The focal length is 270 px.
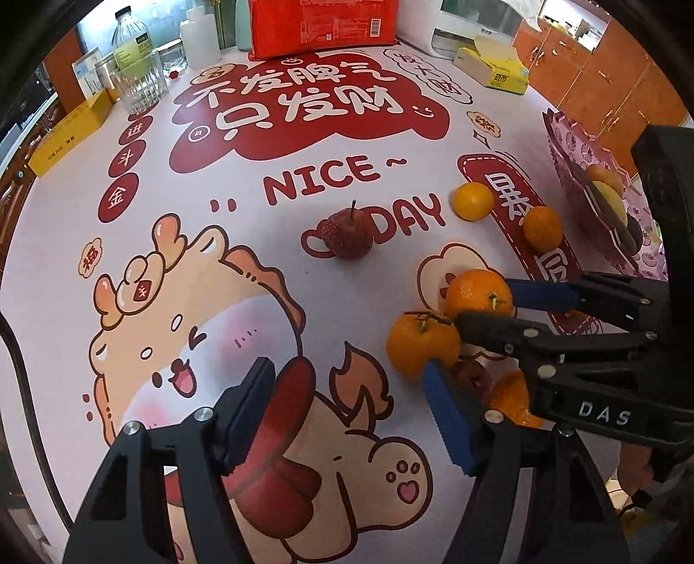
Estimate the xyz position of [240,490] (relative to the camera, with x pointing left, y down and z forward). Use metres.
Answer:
(0.062, 0.116, 0.117)

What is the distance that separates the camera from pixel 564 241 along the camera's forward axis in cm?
20.7

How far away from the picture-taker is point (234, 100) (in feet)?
0.772

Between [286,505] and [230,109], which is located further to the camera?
[230,109]

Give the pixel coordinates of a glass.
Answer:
(139, 85)

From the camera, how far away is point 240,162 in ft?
0.646

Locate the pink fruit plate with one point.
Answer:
(577,147)

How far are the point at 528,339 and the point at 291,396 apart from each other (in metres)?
0.124

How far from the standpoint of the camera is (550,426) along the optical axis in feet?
0.466

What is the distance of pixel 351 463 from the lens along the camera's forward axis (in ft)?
0.427

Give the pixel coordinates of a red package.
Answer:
(321, 24)

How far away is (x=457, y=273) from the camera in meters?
0.178

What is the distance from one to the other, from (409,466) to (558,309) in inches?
5.26

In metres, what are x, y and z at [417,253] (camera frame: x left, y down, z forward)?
(-0.050, -0.029, 0.180)

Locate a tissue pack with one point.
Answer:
[495, 65]

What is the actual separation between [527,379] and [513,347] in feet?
0.072

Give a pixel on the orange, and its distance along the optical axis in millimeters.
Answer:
(420, 342), 126 millimeters

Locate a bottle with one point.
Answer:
(129, 47)

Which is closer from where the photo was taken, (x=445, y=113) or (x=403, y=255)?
(x=403, y=255)

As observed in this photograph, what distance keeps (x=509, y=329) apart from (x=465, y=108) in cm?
33.0

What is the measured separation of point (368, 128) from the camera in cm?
22.6

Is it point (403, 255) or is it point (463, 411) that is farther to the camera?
point (403, 255)

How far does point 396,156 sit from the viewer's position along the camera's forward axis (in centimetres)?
21.4
